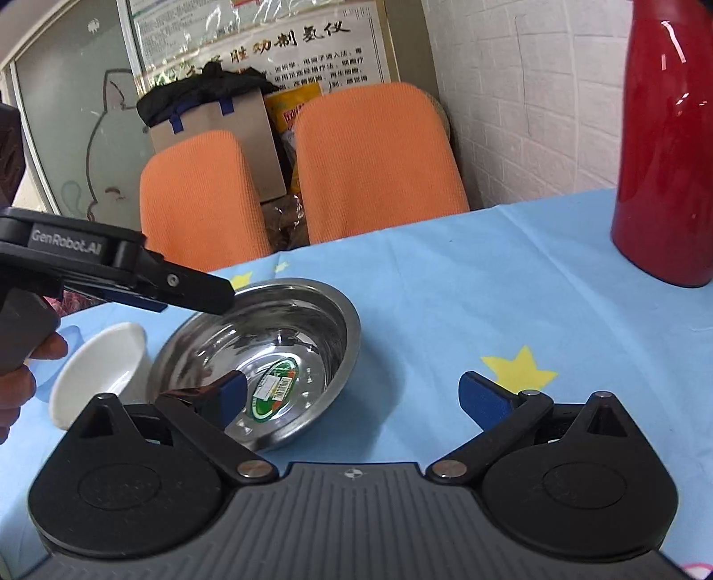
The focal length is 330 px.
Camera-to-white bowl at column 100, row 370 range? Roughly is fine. 9 in
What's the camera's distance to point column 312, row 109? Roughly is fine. 28 in
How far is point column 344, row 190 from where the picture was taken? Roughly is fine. 30 in
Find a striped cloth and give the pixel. not in frame
